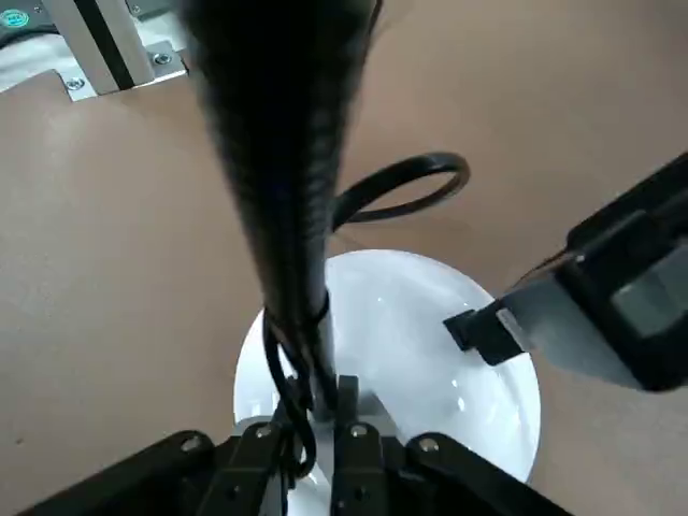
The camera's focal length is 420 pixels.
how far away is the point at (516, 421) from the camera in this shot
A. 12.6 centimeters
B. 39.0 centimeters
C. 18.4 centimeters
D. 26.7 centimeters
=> C
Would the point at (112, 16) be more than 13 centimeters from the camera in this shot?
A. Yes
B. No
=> A
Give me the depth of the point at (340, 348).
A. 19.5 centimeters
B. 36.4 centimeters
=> A
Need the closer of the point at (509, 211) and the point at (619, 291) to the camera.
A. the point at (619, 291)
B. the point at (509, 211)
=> A
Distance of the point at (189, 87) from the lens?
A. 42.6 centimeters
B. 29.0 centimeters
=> B
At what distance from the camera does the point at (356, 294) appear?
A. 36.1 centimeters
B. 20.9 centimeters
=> B
